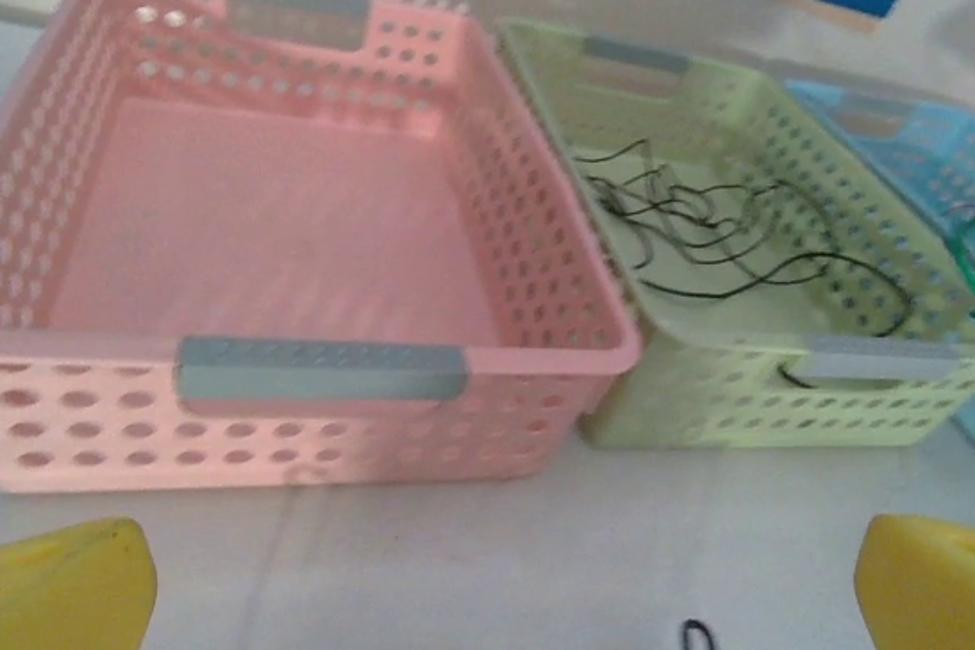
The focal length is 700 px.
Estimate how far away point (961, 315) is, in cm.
34.8
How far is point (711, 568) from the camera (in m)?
0.276
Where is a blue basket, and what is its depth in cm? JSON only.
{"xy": [952, 166], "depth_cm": 58.5}
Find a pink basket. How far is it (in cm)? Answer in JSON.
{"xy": [266, 240], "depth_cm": 34.7}
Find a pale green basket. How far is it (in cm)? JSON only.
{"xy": [724, 122], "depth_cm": 52.3}
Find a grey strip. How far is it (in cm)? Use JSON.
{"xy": [224, 368], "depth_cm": 18.3}
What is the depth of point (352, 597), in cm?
23.0
